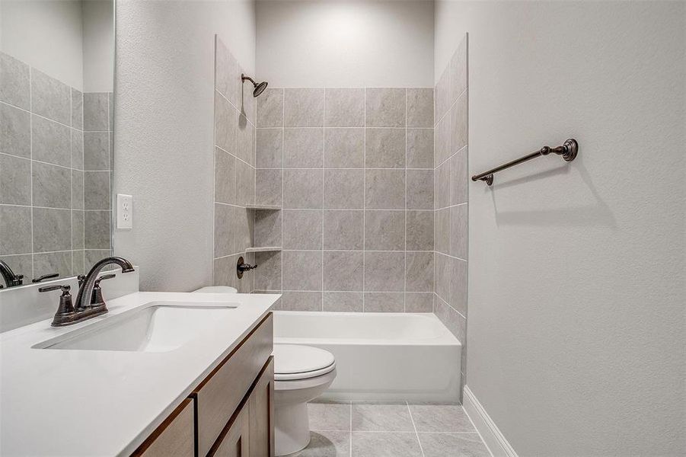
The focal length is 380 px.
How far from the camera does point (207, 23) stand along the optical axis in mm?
2002

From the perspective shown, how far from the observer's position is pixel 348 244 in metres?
2.89

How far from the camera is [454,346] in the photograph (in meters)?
2.16

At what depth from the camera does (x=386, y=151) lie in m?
2.87

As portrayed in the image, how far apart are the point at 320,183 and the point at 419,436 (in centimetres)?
180

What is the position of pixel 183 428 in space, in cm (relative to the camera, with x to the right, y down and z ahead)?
(-25, 32, 60)

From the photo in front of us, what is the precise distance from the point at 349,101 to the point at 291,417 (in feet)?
7.17

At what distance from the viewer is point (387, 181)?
2869 mm

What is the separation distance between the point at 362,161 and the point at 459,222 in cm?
98

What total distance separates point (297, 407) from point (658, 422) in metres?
1.33

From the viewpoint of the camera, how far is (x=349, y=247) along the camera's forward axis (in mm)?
2893

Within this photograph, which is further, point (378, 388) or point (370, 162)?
point (370, 162)

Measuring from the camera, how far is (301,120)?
288 centimetres

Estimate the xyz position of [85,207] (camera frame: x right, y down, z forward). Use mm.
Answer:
(-765, -62, 1123)

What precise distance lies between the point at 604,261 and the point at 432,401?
5.14 ft

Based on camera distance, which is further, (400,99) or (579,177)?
(400,99)

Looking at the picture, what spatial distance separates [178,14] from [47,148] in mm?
1022

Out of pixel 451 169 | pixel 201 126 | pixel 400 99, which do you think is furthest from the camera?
pixel 400 99

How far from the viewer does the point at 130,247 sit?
4.40ft

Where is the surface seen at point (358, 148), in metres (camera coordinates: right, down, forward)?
(0.12, -0.61, 2.87)

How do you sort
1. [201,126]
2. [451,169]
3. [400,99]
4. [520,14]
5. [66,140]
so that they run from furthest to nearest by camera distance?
[400,99] > [451,169] > [201,126] > [520,14] > [66,140]

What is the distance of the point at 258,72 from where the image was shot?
293 cm

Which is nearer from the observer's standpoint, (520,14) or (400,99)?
(520,14)
